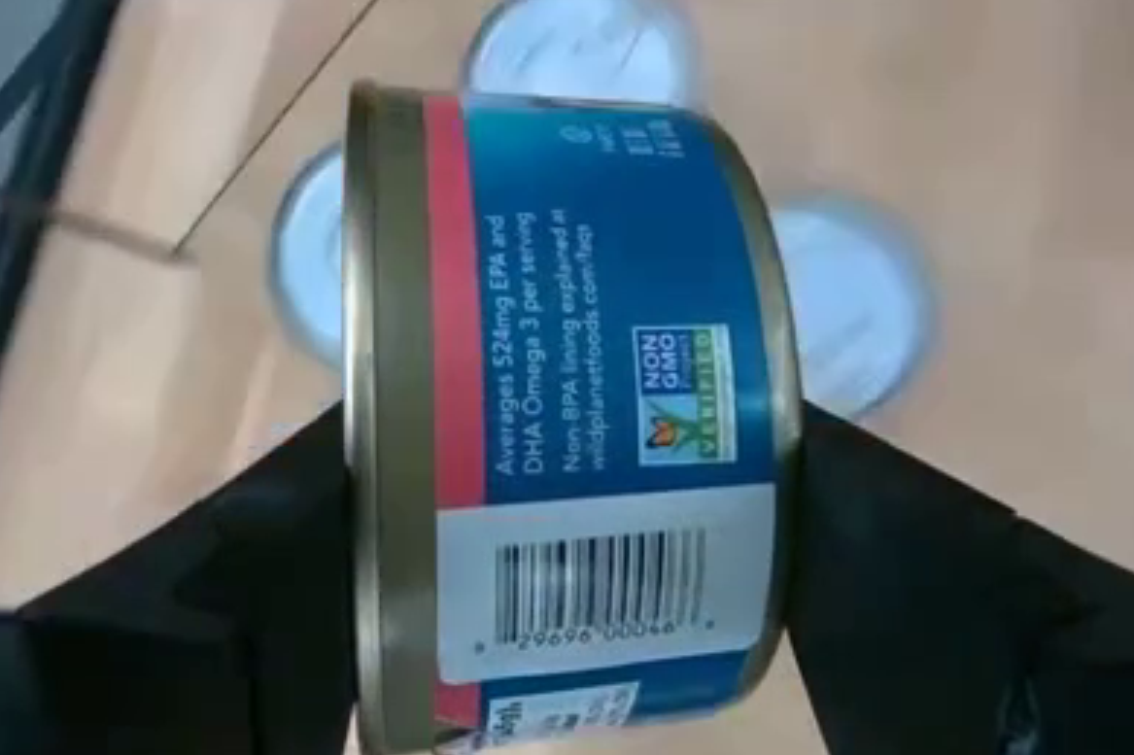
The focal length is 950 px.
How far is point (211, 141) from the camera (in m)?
0.500
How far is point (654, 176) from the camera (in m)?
0.097
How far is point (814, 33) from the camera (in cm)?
43.1
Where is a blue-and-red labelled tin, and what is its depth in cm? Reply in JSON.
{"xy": [567, 432], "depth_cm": 8.5}
